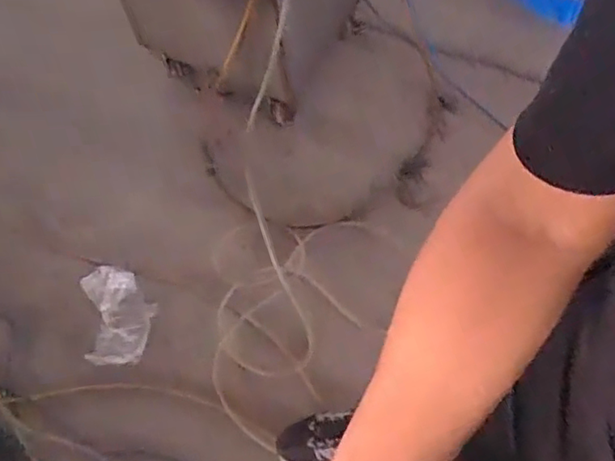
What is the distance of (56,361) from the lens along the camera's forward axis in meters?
1.521

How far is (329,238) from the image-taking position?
1.501 meters

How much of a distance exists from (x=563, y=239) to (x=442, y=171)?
137.8 cm

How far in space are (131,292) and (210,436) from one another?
429mm

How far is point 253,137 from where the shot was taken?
182.8 centimetres

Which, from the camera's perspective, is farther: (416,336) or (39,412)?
(39,412)

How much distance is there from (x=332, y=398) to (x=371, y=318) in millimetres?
215

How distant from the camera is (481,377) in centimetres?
37.6

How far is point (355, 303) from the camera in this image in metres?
1.473

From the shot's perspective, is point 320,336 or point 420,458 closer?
point 420,458

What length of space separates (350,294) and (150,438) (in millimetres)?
564

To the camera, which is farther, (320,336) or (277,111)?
(277,111)

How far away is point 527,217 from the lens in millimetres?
349

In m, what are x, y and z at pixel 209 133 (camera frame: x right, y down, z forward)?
(-0.283, -0.279, 1.738)

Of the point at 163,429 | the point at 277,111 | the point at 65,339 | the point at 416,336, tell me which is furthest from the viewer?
the point at 277,111

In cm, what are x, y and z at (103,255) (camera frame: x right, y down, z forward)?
(-52.4, 6.6, 155.9)

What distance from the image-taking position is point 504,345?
37.4 cm

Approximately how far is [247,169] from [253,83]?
0.974ft

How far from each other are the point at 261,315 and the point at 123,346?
13.54 inches

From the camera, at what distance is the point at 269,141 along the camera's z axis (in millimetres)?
1892

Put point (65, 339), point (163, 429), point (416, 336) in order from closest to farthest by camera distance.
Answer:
point (416, 336)
point (163, 429)
point (65, 339)

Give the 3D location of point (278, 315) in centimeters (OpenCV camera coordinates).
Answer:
(-6.7, 19.9, 141.2)

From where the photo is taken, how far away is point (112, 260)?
5.120ft
